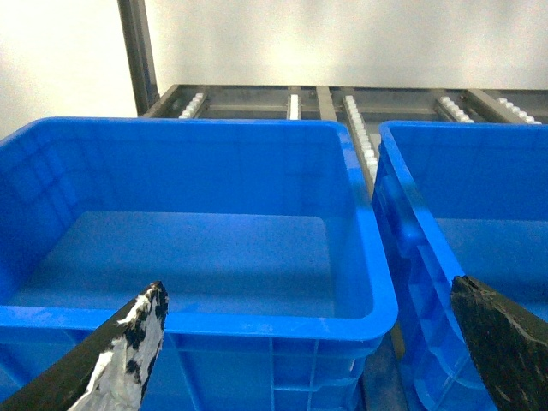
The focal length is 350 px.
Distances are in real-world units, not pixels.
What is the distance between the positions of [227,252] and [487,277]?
359mm

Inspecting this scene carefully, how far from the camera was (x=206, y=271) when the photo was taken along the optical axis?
470mm

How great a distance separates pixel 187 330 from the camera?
0.202m

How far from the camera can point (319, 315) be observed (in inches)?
16.32

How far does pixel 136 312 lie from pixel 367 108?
44.09 inches

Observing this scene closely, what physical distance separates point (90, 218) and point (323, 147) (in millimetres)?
382

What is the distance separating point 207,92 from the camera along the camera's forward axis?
43.29 inches

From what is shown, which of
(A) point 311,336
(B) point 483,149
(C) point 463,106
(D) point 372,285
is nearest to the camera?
(A) point 311,336

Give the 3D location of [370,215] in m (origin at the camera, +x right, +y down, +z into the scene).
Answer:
(0.075, 0.001, 0.305)

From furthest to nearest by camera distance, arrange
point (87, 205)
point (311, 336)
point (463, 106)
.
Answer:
point (463, 106) → point (87, 205) → point (311, 336)

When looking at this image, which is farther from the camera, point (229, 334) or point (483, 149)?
point (483, 149)

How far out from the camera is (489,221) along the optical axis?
553 millimetres

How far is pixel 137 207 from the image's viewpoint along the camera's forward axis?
1.826ft

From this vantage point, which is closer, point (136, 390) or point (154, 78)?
point (136, 390)

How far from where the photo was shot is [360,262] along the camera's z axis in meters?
0.285

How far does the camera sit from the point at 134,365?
0.081 meters

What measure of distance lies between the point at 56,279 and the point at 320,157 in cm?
39.0

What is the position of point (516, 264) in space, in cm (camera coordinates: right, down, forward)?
(32.8, 7.1, 48.9)

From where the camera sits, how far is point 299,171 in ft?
1.642

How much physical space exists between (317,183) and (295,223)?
7.2cm

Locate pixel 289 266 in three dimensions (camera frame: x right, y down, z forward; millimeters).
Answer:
(7, 72, 475)

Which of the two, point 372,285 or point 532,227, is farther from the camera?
point 532,227

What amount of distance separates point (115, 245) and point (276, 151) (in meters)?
0.272
